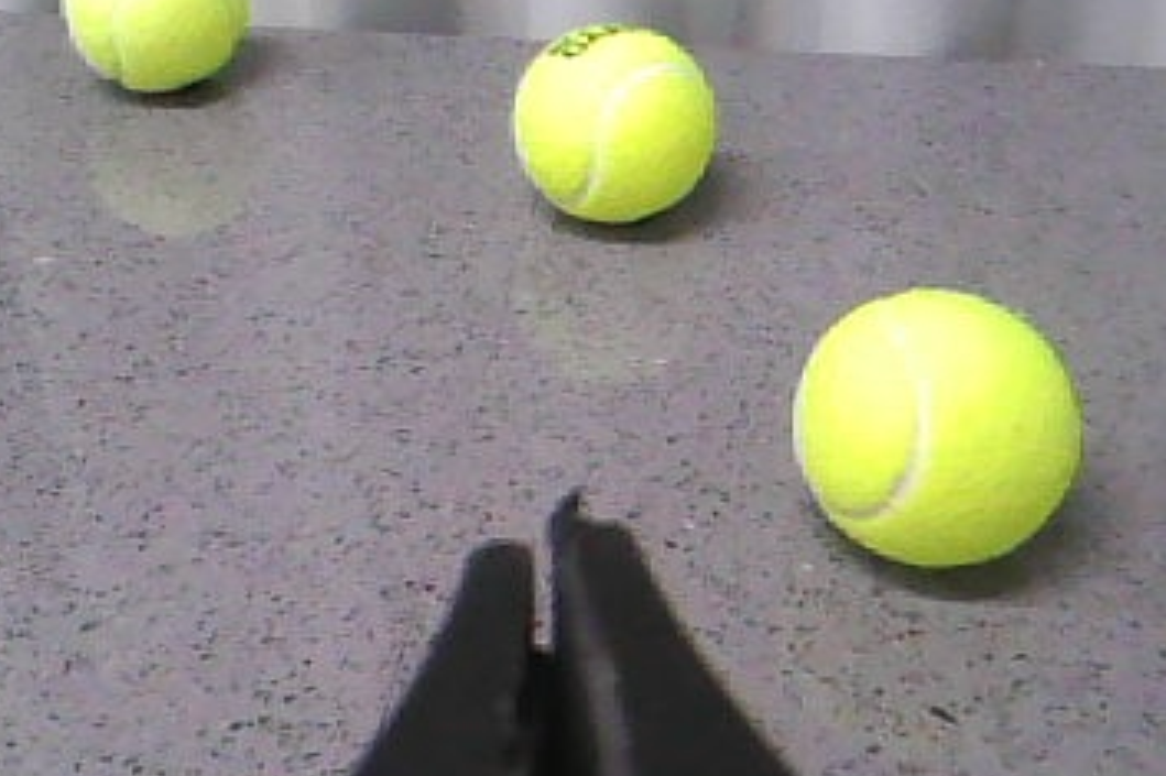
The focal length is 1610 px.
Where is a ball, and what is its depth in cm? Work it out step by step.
Pixel: (936, 404)
Edge pixels: (794, 427), (1081, 427)
Apparent span = 1081 - 794 = 287 px
Physical span: about 6.6 cm
Distance from the camera = focal length * physical span / apparent span = 1610 * 6.6 / 287 = 37.0 cm
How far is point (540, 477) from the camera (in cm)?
42.7
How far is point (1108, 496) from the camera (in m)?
0.417
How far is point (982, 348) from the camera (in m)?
0.374
